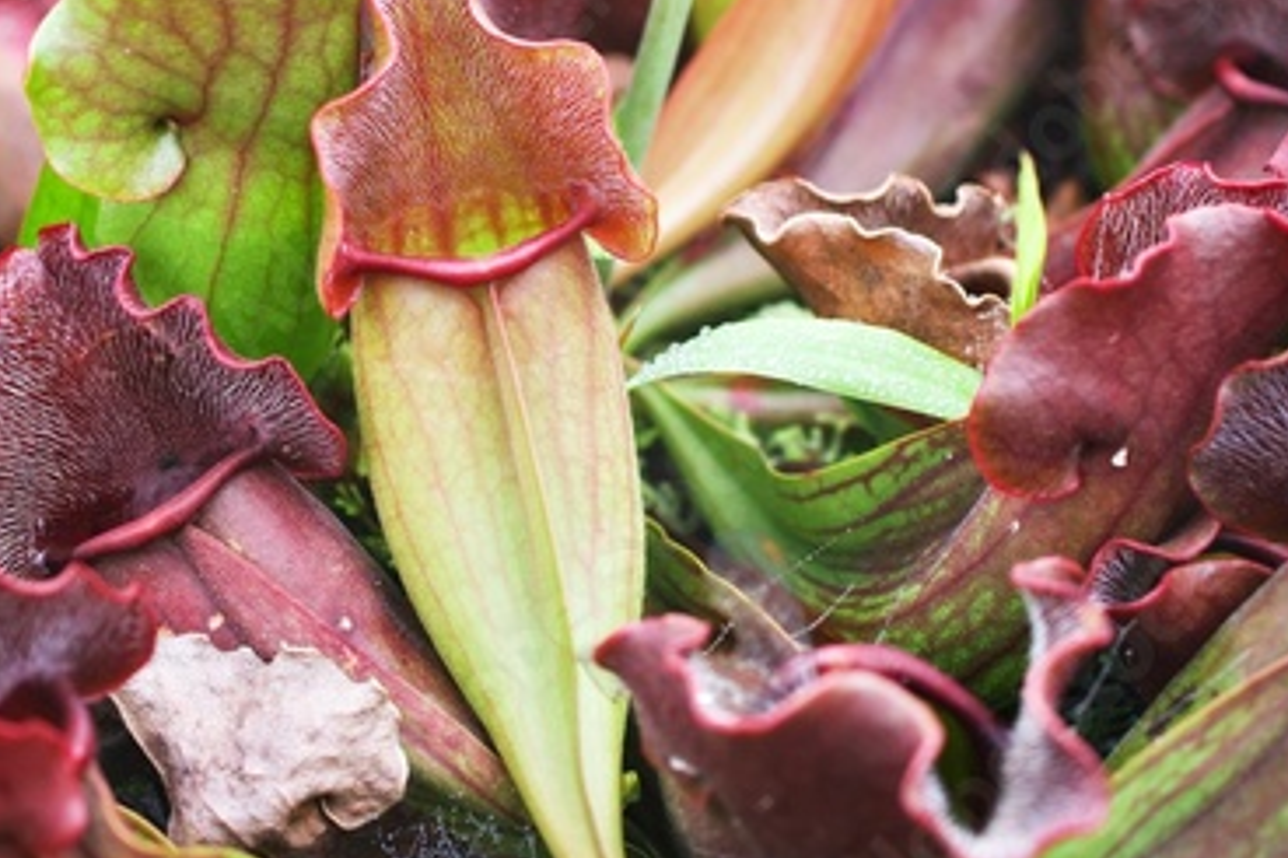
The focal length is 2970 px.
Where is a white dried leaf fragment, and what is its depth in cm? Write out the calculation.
Location: (264, 744)
Edge pixels: (117, 702), (404, 782)
Apparent size = sqrt((404 - 117)^2 + (782 - 702)^2) = 298 px
True size ≈ 3.9 cm
Distance = focal length * true size / apparent size = 2970 * 3.9 / 298 = 38.9 cm
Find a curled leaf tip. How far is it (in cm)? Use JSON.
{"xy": [467, 141], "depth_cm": 39.8}
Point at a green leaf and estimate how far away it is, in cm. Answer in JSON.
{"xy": [225, 71], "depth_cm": 40.7}
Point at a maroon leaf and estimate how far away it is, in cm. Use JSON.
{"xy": [96, 414], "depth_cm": 39.6}
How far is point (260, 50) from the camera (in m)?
0.405
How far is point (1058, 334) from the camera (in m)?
0.370
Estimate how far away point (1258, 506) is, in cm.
37.6
